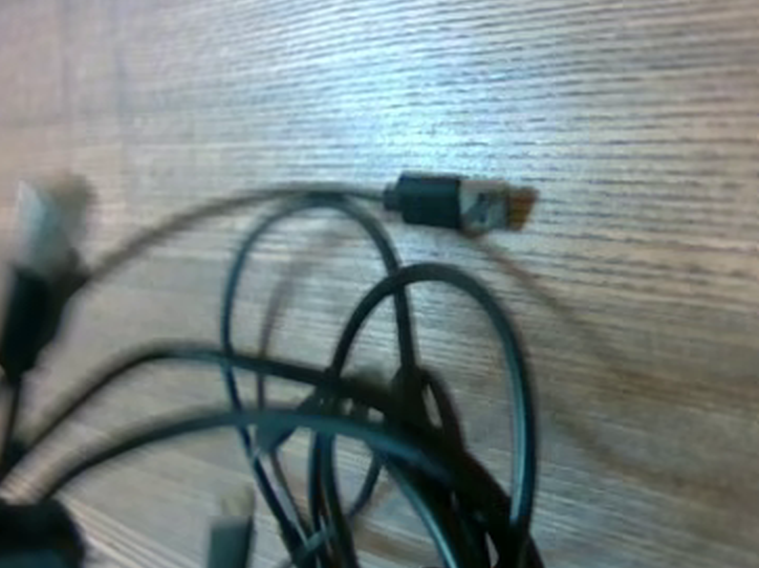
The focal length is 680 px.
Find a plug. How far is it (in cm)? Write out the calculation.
Pixel: (453, 202)
Edge pixels: (444, 227), (450, 177)
Size in pixels = sqrt((450 - 444)^2 + (227 - 177)^2) = 50 px
Actual size: about 1.4 cm
Distance = focal length * actual size / size in pixels = 680 * 1.4 / 50 = 19.0 cm
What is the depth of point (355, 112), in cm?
20.3
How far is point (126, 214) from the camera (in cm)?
26.8
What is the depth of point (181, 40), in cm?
23.9
